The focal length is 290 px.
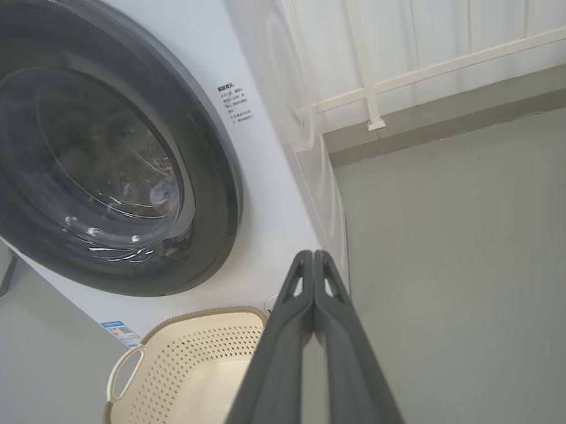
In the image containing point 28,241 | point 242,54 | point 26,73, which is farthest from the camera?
point 28,241

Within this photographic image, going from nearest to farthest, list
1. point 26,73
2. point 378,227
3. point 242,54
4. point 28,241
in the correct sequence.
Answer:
point 242,54 < point 26,73 < point 28,241 < point 378,227

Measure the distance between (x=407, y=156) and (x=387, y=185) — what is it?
0.644 feet

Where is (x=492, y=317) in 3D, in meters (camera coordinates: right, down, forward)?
(0.352, 0.179, 0.454)

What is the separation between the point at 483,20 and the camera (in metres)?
0.898

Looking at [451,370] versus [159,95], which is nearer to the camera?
[159,95]

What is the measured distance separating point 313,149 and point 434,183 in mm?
480

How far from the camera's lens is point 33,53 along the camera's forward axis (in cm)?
34.2

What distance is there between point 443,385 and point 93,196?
2.215 feet

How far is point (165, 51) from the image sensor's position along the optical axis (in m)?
0.318

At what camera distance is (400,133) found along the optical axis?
3.426 feet

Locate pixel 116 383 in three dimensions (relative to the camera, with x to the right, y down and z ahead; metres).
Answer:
(-0.287, 0.295, 0.503)

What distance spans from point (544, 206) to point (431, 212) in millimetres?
242

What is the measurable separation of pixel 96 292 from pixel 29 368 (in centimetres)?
52.2

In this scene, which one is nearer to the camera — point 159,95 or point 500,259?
point 159,95

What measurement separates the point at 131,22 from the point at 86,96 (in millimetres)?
136

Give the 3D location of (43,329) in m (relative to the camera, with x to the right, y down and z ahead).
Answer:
(-0.811, 0.398, 0.992)

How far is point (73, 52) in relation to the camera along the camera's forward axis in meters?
0.325

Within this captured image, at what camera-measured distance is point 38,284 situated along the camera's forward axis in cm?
132.8

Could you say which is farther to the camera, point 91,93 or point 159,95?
point 91,93

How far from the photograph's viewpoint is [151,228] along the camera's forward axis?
1.716 feet

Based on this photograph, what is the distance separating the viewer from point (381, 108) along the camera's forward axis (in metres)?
1.146

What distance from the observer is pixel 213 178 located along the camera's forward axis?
0.369 m
